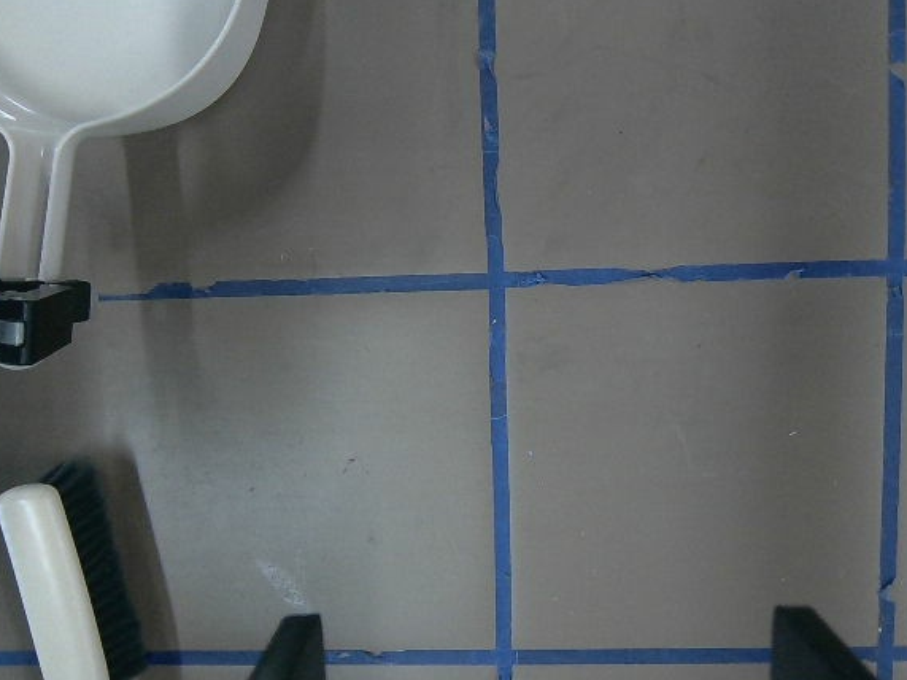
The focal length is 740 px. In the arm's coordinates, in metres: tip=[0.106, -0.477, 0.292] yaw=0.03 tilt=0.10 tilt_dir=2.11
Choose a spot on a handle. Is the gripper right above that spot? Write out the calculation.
Handle: at (30, 512)
Where the gripper would land: (533, 443)
Error right in the image ≈ -0.287 m
Error up in the image ≈ -0.028 m
Image right, in the arm's axes = (cos(yaw), sin(yaw)) = (cos(0.03), sin(0.03)) = (1.000, 0.030)
Image up, in the arm's axes = (-sin(yaw), cos(yaw)) = (-0.030, 1.000)
Move = error right · image right + error up · image up = -0.287 · (1.000, 0.030) + (-0.028) · (-0.030, 1.000) = (-0.286, -0.037) m
Goal = tip + move = (0.106, -0.477) + (-0.286, -0.037) = (-0.180, -0.514) m
Length of the move = √((-0.286)² + (-0.037)²) = 0.288 m
Lined up (within 0.02 m)? 0.288 ≥ 0.02, so no
